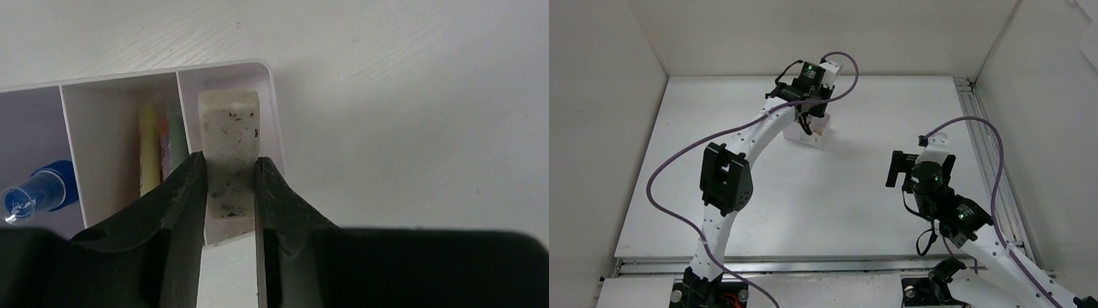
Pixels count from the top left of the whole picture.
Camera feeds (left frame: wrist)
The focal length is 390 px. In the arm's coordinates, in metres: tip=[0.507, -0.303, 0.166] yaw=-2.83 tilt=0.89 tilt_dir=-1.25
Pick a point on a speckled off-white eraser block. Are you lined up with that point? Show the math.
Speckled off-white eraser block: pixel (230, 135)
Going straight down, the gripper lands at: (230, 163)
Error right in the image ~ 0.001 m
Error up in the image ~ 0.011 m
Image right, in the arm's axes = (cos(yaw), sin(yaw)) = (cos(-2.83), sin(-2.83)) = (-0.952, -0.307)
Image up, in the arm's axes = (-sin(yaw), cos(yaw)) = (0.307, -0.952)
Move = error right * image right + error up * image up = 0.001 * (-0.952, -0.307) + 0.011 * (0.307, -0.952) = (0.002, -0.011) m
New position = tip + move = (0.507, -0.303) + (0.002, -0.011) = (0.509, -0.314) m
Distance to move = sqrt(0.002**2 + (-0.011)**2) = 0.011 m
Lined up (within 0.02 m)? 0.011 < 0.02, so yes
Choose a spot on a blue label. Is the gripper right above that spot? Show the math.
Blue label: pixel (36, 190)
Going straight down, the gripper lands at: (230, 163)
Error right in the image ~ -0.086 m
Error up in the image ~ -0.014 m
Image right, in the arm's axes = (cos(yaw), sin(yaw)) = (cos(-2.83), sin(-2.83)) = (-0.952, -0.307)
Image up, in the arm's axes = (-sin(yaw), cos(yaw)) = (0.307, -0.952)
Move = error right * image right + error up * image up = -0.086 * (-0.952, -0.307) + (-0.014) * (0.307, -0.952) = (0.078, 0.040) m
New position = tip + move = (0.507, -0.303) + (0.078, 0.040) = (0.585, -0.263) m
Distance to move = sqrt(0.078**2 + 0.040**2) = 0.088 m
Lined up (within 0.02 m)? 0.088 >= 0.02, so no
